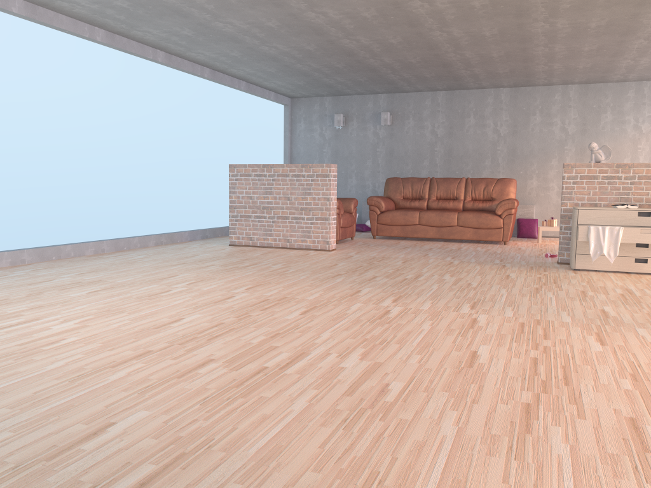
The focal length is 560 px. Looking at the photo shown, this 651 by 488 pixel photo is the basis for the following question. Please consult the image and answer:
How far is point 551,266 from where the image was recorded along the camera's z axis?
575cm

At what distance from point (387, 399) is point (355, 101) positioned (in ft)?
29.2

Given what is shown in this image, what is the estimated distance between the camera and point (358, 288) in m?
4.31

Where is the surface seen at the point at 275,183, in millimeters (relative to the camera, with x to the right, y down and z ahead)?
(-623, -757, 7034)

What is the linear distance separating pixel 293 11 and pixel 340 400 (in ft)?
14.7

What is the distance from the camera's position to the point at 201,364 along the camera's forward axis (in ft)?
7.96

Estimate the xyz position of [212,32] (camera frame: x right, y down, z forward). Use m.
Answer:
(-1.25, -2.35, 6.25)

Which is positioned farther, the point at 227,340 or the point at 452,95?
the point at 452,95

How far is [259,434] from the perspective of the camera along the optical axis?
175 centimetres

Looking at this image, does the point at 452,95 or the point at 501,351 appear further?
the point at 452,95

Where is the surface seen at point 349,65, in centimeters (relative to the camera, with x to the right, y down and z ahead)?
(34, -249, 786)

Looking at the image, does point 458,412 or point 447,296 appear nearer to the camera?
point 458,412

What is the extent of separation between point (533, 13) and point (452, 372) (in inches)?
173

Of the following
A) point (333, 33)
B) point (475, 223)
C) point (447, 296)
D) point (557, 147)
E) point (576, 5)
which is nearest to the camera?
point (447, 296)

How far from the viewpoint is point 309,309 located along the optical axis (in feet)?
11.7

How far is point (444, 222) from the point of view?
26.9 ft

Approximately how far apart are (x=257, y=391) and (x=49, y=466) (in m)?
0.76

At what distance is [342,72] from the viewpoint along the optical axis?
27.2 ft

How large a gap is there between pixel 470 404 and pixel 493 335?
3.42ft

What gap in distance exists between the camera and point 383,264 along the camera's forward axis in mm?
5720

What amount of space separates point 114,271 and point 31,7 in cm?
267

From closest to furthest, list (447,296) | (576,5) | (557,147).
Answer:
(447,296) < (576,5) < (557,147)

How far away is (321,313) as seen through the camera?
3445mm
